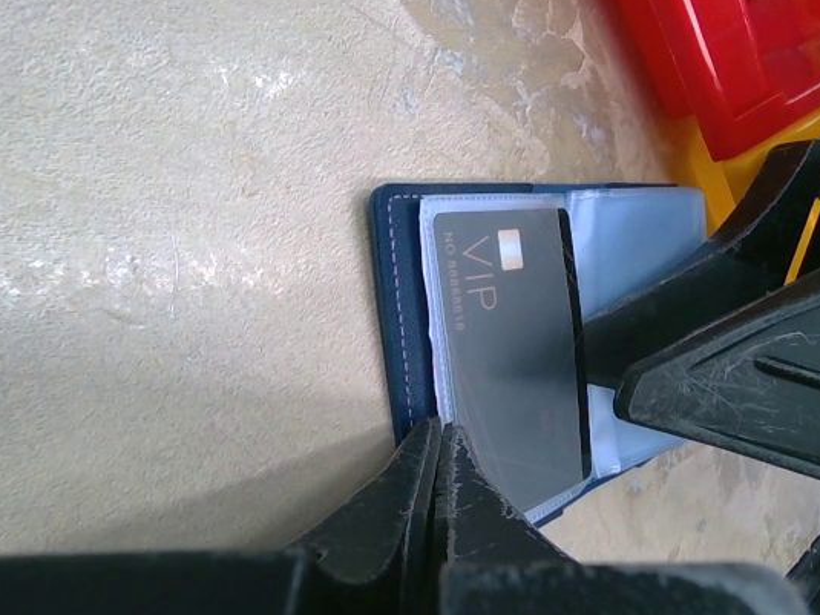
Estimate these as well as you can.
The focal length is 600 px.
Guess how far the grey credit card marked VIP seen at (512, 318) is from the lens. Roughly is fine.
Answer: about 16 cm
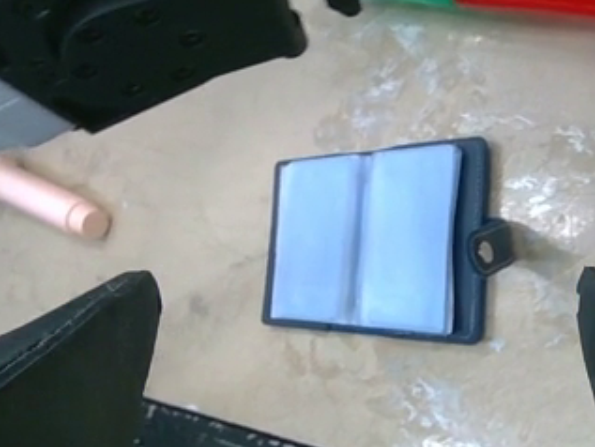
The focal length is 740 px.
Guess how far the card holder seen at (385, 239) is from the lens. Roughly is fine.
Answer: about 40 cm
